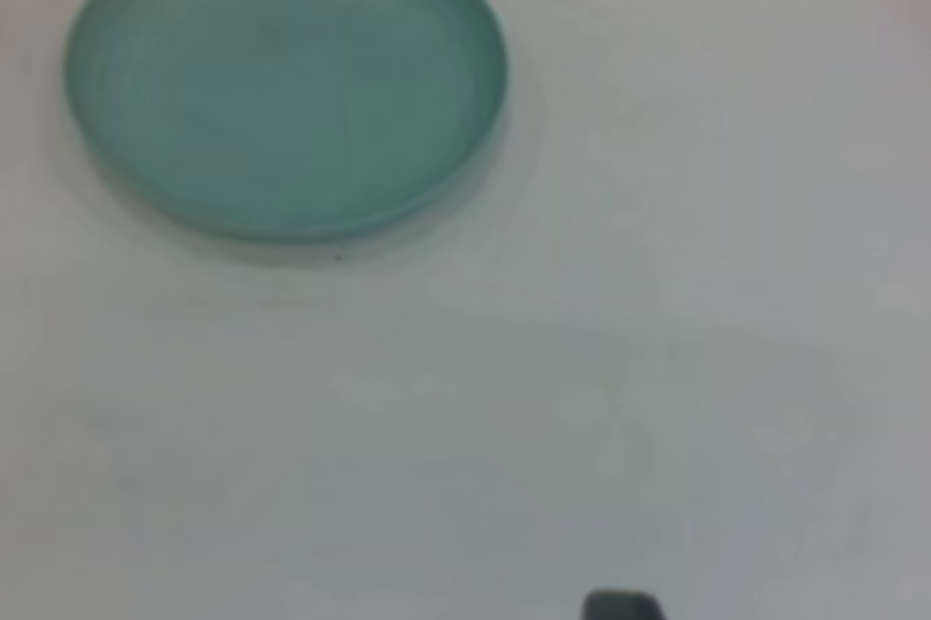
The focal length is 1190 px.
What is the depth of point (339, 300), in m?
0.518
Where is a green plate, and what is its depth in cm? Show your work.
Position in the image: (288, 75)
Opposite edges: (65, 77), (504, 77)
Size in pixels = 504 - 65 = 439 px
Real size ≈ 20.5 cm
Distance from the camera = focal length × real size / size in pixels = 1190 × 20.5 / 439 = 55.6 cm
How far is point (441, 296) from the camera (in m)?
0.521
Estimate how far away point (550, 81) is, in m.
0.589
